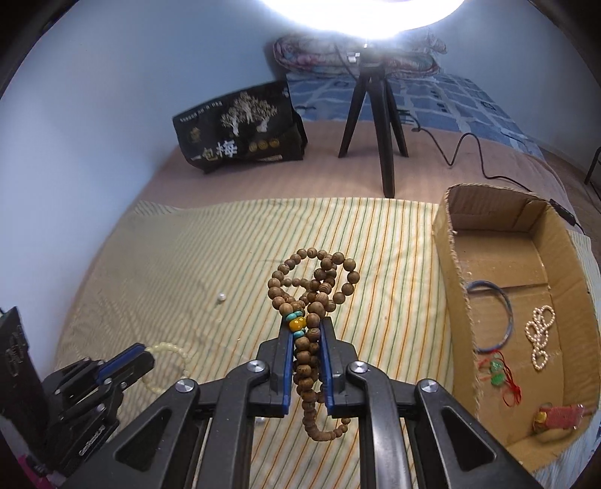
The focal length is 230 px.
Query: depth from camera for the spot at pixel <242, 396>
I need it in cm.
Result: about 6.1 cm
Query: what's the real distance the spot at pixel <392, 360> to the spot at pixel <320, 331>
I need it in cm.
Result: about 10.7 cm
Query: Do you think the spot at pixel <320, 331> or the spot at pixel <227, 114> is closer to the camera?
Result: the spot at pixel <320, 331>
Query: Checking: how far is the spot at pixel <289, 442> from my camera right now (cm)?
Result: about 15.1 cm
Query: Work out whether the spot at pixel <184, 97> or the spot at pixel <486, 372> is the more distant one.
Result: the spot at pixel <184, 97>
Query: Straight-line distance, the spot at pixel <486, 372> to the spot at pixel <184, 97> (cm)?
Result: about 85.3 cm
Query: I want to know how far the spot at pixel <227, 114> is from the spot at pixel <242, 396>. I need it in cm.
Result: about 40.0 cm
